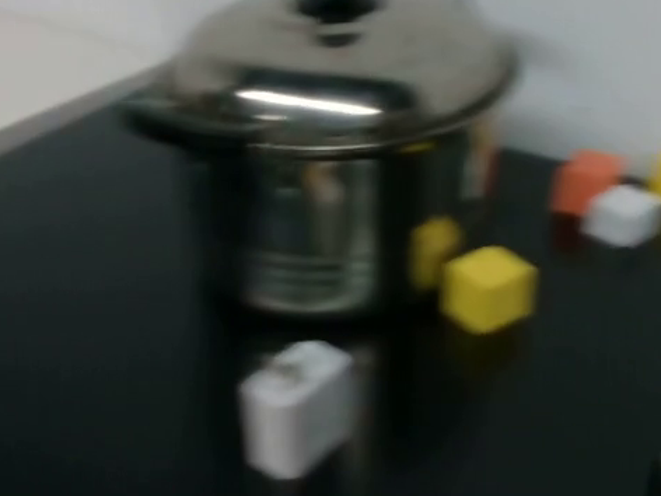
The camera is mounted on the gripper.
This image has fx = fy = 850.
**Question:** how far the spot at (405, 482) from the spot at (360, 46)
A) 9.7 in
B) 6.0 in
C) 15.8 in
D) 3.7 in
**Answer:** A)

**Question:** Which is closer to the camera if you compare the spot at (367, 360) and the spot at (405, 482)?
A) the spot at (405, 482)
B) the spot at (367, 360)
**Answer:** A)

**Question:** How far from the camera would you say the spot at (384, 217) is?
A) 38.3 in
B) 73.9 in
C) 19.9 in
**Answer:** C)

